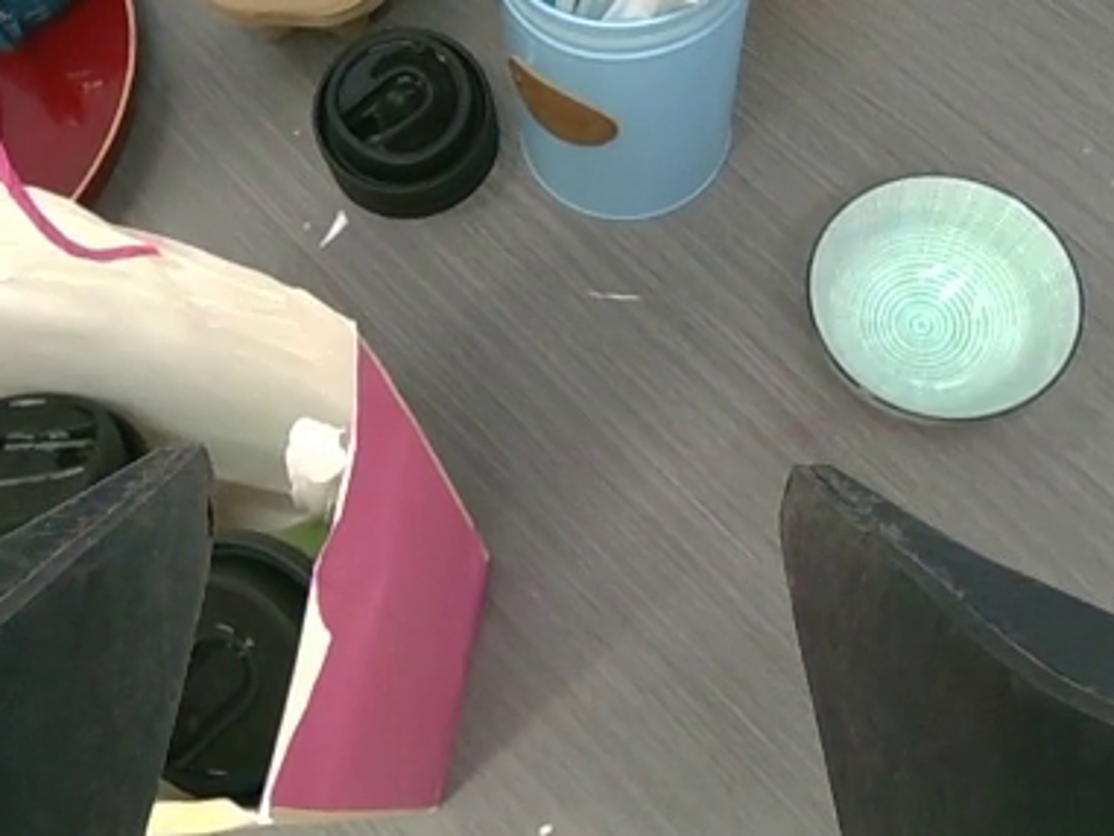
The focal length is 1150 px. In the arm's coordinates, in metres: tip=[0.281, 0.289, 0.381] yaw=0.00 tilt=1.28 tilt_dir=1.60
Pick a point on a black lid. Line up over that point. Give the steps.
Black lid: pixel (407, 133)
Going straight down, the gripper lands at: (580, 735)
Error right in the image ≈ -0.077 m
Error up in the image ≈ 0.268 m
Image right, in the arm's axes = (cos(yaw), sin(yaw)) = (cos(0.00), sin(0.00)) = (1.000, 0.000)
Image up, in the arm's axes = (-sin(yaw), cos(yaw)) = (0.000, 1.000)
Move = error right · image right + error up · image up = -0.077 · (1.000, 0.000) + 0.268 · (0.000, 1.000) = (-0.077, 0.268) m
Goal = tip + move = (0.281, 0.289) + (-0.077, 0.268) = (0.204, 0.557) m
Length of the move = √((-0.077)² + 0.268²) = 0.279 m
Already lined up (within 0.02 m)? 0.279 ≥ 0.02, so no
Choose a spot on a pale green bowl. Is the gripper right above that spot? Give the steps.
Pale green bowl: pixel (948, 299)
Going straight down, the gripper lands at: (580, 735)
Error right in the image ≈ 0.167 m
Error up in the image ≈ 0.181 m
Image right, in the arm's axes = (cos(yaw), sin(yaw)) = (cos(0.00), sin(0.00)) = (1.000, 0.000)
Image up, in the arm's axes = (-sin(yaw), cos(yaw)) = (0.000, 1.000)
Move = error right · image right + error up · image up = 0.167 · (1.000, 0.000) + 0.181 · (0.000, 1.000) = (0.167, 0.181) m
Goal = tip + move = (0.281, 0.289) + (0.167, 0.181) = (0.448, 0.470) m
Length of the move = √(0.167² + 0.181²) = 0.246 m
Lined up (within 0.02 m)? 0.246 ≥ 0.02, so no
